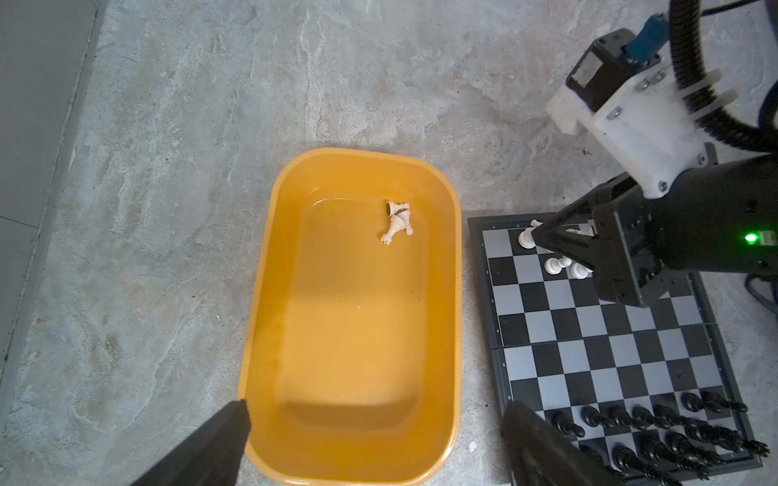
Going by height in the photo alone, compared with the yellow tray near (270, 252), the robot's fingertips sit lower.
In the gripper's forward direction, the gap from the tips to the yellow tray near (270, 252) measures 0.141 metres.
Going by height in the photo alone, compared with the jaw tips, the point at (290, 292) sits higher.
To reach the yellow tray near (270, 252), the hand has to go left.
